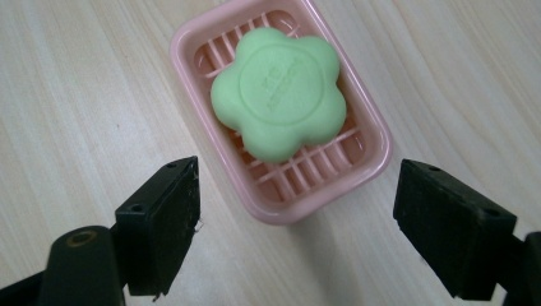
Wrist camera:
Q: Which one is less deep in the scene, the green flower-shaped soap at [278, 89] or the spot at pixel [169, 270]?
A. the spot at pixel [169, 270]
B. the green flower-shaped soap at [278, 89]
A: A
Q: From where this photo was taken, how far away is the pink slatted soap dish at [369, 153]?
A. 15 centimetres
B. 78 centimetres
C. 26 centimetres
D. 45 centimetres
A: A
Q: Camera-to-spot at pixel [249, 120] range?
A. 13 centimetres
B. 8 centimetres
C. 6 centimetres
D. 4 centimetres
A: A
Q: Tell me how far it is between the pink slatted soap dish at [369, 153] and the green flower-shaped soap at [278, 89].
A. 13 centimetres
B. 6 centimetres
A: B
Q: How far does the spot at pixel [13, 162] sit from the spot at pixel [249, 120]?
A. 16 centimetres
B. 24 centimetres
C. 50 centimetres
D. 34 centimetres
A: A
Q: distance camera the spot at pixel [428, 33]
A. 10 centimetres
B. 18 centimetres
A: B
